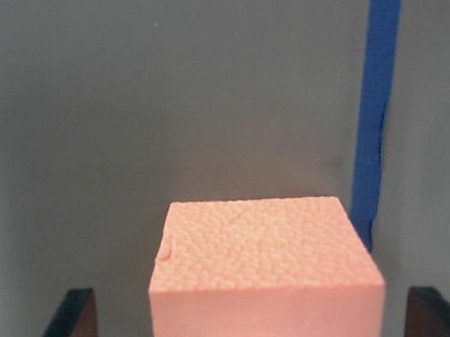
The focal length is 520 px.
Give the sideways, vertical and forward/back distances from the fingertips to the orange block. [cm]

0.3 to the right, 1.6 up, 2.5 back

